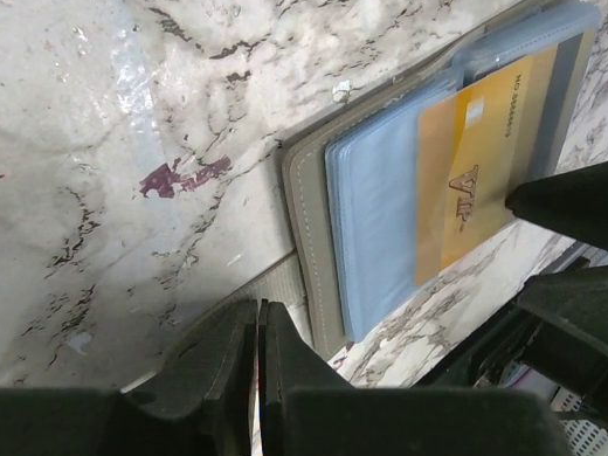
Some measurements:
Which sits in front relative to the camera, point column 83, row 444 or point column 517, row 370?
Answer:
That's point column 83, row 444.
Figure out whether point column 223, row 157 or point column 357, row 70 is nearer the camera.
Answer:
Point column 223, row 157 sits closer.
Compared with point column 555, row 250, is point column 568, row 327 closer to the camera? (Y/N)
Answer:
Y.
